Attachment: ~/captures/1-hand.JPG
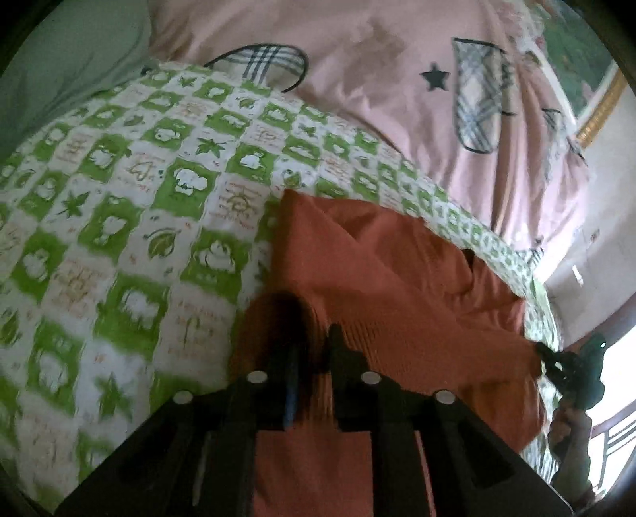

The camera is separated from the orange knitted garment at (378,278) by 7.3 inches.
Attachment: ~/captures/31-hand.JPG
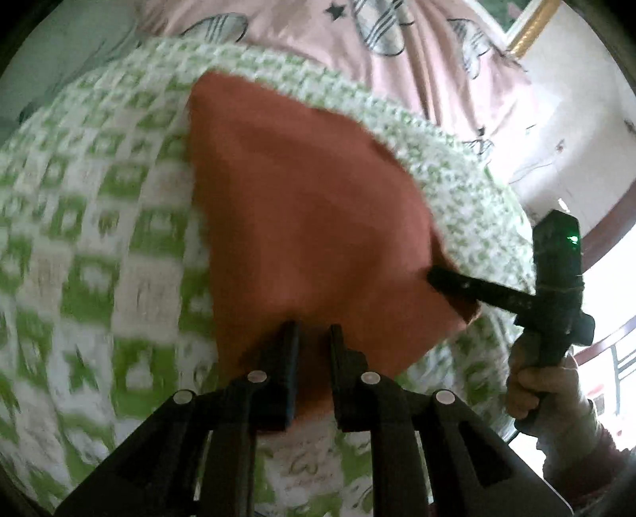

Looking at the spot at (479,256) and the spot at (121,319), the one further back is the spot at (479,256).
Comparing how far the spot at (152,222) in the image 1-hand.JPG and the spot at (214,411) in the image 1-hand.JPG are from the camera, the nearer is the spot at (214,411) in the image 1-hand.JPG.
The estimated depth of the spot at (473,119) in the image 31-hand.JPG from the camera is 20.1 inches.
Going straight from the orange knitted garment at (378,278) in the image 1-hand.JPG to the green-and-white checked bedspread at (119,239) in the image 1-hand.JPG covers 7.3 inches.
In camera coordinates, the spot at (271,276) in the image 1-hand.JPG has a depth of 5.7 inches.
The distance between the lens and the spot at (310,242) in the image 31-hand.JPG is 5.5 inches.
